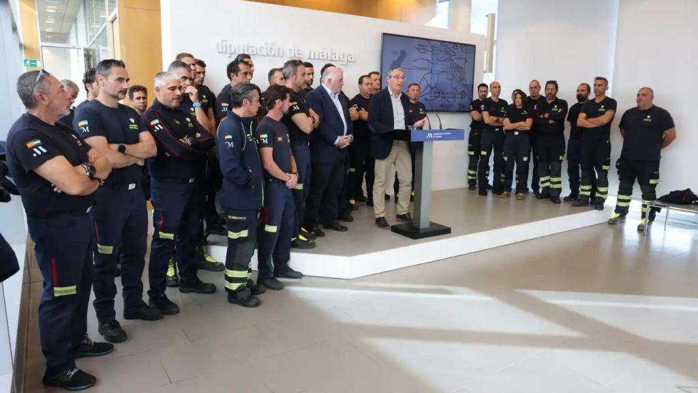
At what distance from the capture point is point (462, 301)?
3.73 metres

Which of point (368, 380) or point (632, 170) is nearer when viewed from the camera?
point (368, 380)

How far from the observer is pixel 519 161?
722 cm

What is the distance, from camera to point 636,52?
22.8ft

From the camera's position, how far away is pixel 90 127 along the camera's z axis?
2715mm

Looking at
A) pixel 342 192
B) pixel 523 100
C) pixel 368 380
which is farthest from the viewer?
pixel 523 100

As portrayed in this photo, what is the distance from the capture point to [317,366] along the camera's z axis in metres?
2.72

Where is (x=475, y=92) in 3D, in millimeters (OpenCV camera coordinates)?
(2107, -1733, 7848)

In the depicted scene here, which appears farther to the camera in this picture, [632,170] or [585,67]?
[585,67]

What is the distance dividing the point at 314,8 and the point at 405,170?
5357 millimetres

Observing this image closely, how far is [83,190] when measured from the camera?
2.24 meters

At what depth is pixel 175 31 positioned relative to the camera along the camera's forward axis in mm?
5012

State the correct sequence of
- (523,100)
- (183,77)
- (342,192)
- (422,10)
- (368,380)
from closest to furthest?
(368,380) → (183,77) → (342,192) → (523,100) → (422,10)

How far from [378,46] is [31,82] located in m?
5.08

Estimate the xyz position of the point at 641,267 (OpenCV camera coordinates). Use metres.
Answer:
(2.91, 0.71, 4.68)

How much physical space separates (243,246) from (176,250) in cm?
71

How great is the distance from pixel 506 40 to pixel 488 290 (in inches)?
241

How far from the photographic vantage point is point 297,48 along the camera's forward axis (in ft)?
19.2

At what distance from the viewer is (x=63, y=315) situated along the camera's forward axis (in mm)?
2393

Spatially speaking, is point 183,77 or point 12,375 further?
point 183,77

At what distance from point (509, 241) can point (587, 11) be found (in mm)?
4614

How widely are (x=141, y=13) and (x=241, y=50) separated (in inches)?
52.5

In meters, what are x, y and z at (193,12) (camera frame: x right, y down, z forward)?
(-1.68, -1.99, 5.10)
